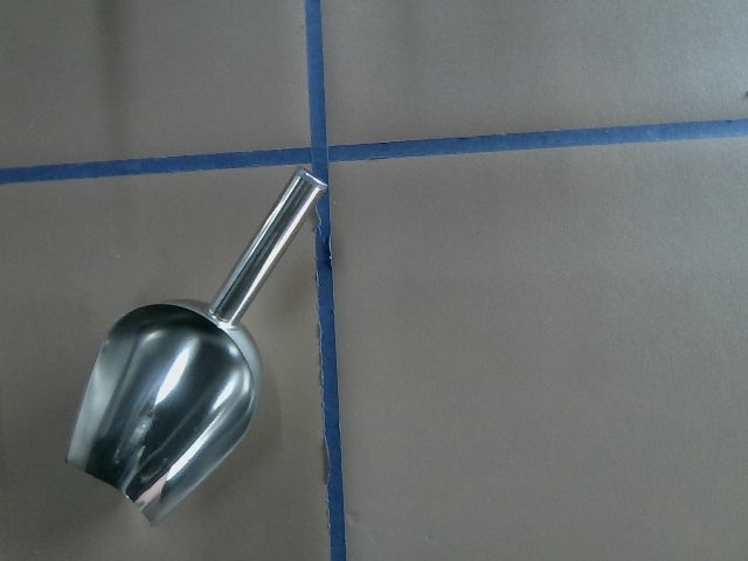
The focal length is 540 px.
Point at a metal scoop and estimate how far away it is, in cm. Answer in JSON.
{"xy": [168, 409], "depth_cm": 31.3}
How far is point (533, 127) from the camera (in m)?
0.330
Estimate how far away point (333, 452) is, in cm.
34.2
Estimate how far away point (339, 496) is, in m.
0.343
